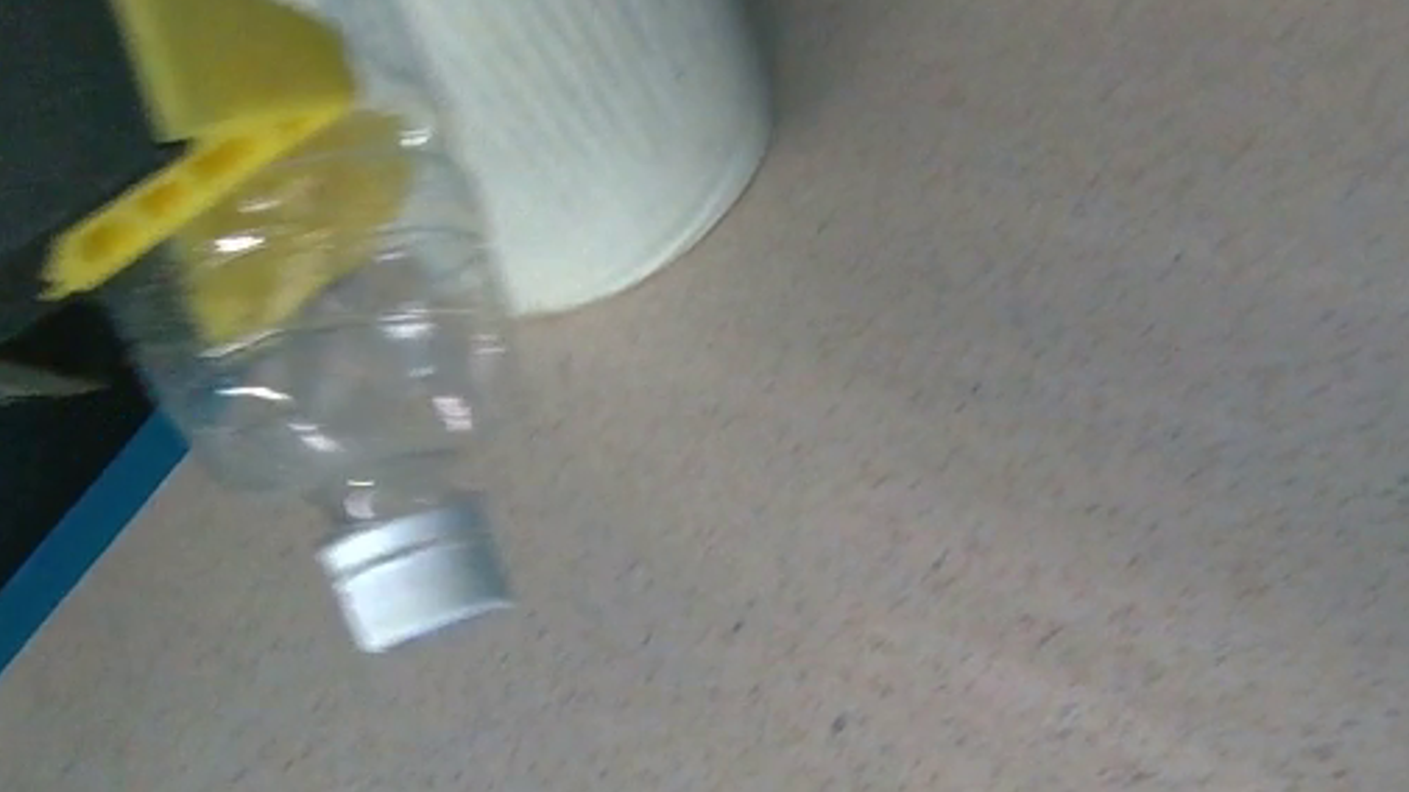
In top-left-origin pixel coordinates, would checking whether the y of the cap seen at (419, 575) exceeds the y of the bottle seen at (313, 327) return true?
yes

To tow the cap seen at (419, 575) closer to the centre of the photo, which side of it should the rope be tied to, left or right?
right

